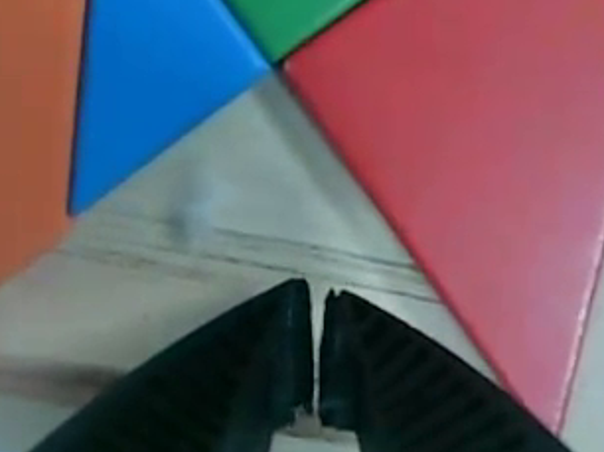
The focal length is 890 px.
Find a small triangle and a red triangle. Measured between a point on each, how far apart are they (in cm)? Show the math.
Small triangle: at (168, 56), depth ~ 12.9 cm
Red triangle: at (476, 91), depth ~ 13.4 cm
Difference in the image plane ~ 4.6 cm
Depth difference = 13.4 - 12.9 = 0.5 cm
Straight-line distance = sqrt(difference in the image plane**2 + depth difference**2) = sqrt(4.6**2 + 0.5**2) = 4.6 cm
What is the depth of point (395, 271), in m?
0.143
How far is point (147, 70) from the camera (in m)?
0.130
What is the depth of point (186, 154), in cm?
13.7
